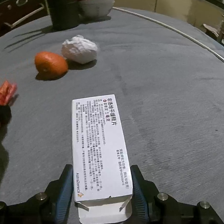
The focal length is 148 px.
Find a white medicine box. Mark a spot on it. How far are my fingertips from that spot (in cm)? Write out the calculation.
Where the fingertips would meet: at (100, 169), depth ≈ 12.9 cm
White medicine box: at (99, 143), depth ≈ 12.0 cm
Forward = object depth - fingertip depth = 12.0 - 12.9 = -0.9 cm
Right of the fingertips ≈ -0.1 cm
Down from the fingertips ≈ -2.5 cm
Straight-line distance = √(forward² + right² + down²) = √((-0.9)² + (-0.1)² + (-2.5)²) = 2.7 cm
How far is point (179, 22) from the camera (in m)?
0.359
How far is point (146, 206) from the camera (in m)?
0.069
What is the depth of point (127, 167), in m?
0.109
